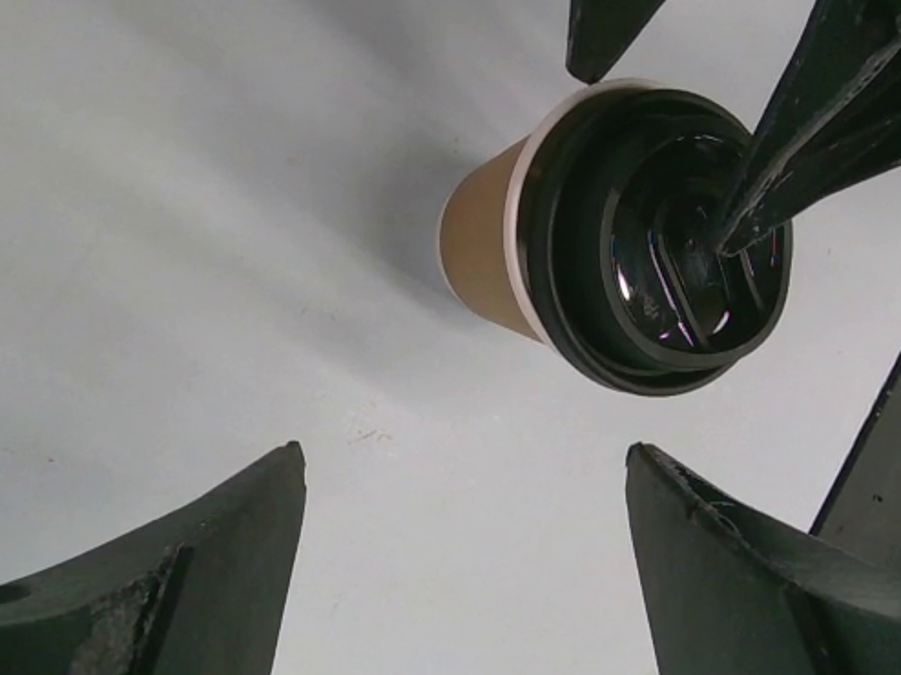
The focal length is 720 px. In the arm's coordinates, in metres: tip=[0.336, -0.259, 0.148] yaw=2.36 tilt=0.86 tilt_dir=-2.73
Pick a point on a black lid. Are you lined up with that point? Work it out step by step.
Black lid: at (650, 311)
Spot straight below the gripper: (326, 393)
Offset right in the picture ≈ 0.069 m
Offset up in the picture ≈ 0.032 m
Picture right, in the arm's axes = (cos(yaw), sin(yaw)) = (cos(2.36), sin(2.36)) = (-0.710, 0.704)
Picture up, in the arm's axes = (-sin(yaw), cos(yaw)) = (-0.704, -0.710)
Move = offset right * picture right + offset up * picture up = 0.069 * (-0.710, 0.704) + 0.032 * (-0.704, -0.710) = (-0.072, 0.026) m
Target = tip + move = (0.336, -0.259) + (-0.072, 0.026) = (0.264, -0.233) m
Distance to move = sqrt((-0.072)^2 + 0.026^2) = 0.077 m
Lined up (within 0.02 m)? 0.077 >= 0.02, so no
